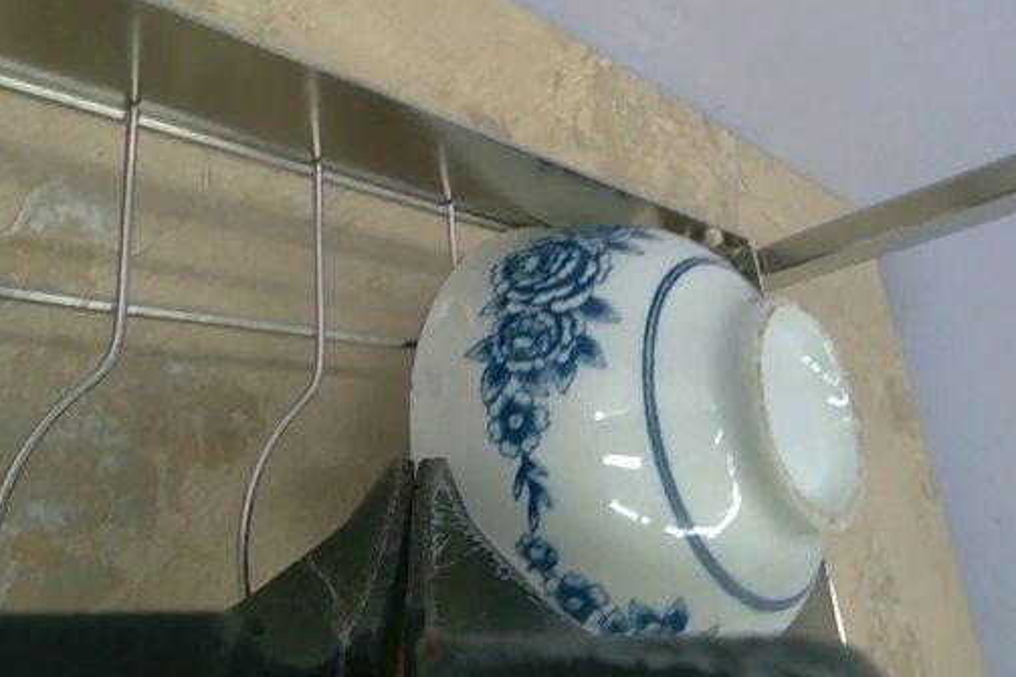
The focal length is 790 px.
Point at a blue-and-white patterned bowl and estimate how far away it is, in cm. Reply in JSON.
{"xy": [641, 419], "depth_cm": 14.1}
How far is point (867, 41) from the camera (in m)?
0.389
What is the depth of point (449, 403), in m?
0.154
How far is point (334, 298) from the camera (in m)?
0.220
